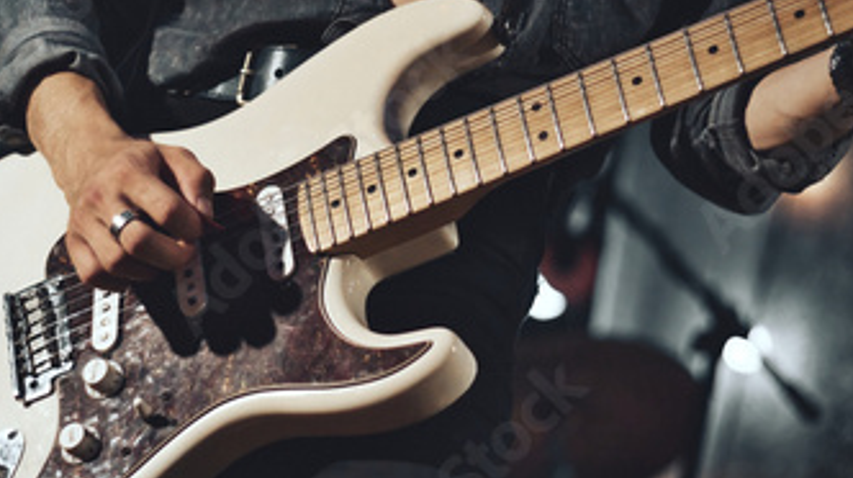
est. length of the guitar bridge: 7.4 cm.
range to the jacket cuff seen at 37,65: 94.7 cm.
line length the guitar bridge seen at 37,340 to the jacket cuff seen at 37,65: 18.6 cm.
